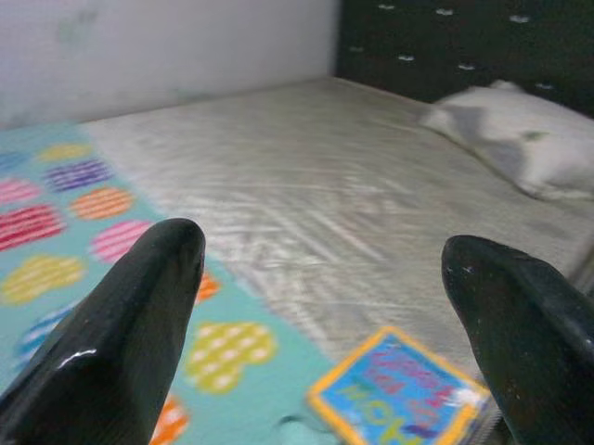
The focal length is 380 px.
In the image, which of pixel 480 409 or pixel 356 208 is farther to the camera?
pixel 356 208

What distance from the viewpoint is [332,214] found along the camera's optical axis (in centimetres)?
84.0

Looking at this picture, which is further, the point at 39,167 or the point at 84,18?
the point at 84,18

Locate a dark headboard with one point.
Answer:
(463, 46)

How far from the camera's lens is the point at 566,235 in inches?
32.21

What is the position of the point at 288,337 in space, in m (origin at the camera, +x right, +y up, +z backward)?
(-0.022, -0.171, -0.555)

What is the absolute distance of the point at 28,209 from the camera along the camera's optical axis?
2.629 feet

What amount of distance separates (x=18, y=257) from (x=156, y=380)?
30.57 inches

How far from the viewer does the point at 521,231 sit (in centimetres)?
82.2

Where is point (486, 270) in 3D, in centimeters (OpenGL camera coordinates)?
(4.0, -1.1, -8.3)

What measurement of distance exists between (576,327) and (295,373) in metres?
0.485

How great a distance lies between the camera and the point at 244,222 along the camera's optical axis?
80.2 centimetres

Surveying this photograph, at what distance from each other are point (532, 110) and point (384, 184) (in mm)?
483

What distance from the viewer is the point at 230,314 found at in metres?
0.590

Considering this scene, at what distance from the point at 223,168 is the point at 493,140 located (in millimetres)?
770

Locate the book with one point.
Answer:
(403,388)

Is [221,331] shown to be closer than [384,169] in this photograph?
Yes

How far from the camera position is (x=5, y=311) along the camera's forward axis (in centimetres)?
57.5

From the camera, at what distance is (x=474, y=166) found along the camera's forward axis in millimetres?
1095
